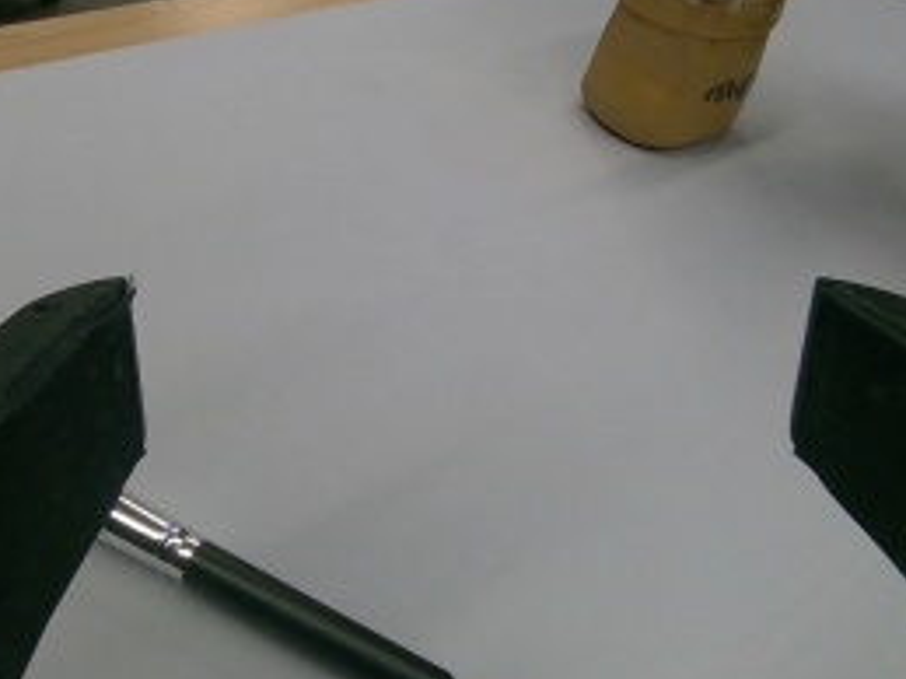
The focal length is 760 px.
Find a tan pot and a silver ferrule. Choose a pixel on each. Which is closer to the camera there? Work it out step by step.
Tan pot: pixel (673, 68), depth: about 34.9 cm
Silver ferrule: pixel (145, 530), depth: about 20.6 cm
Depths: 20.6 < 34.9
Answer: silver ferrule
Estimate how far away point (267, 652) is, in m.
0.190
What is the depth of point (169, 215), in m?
0.311
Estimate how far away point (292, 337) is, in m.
0.268
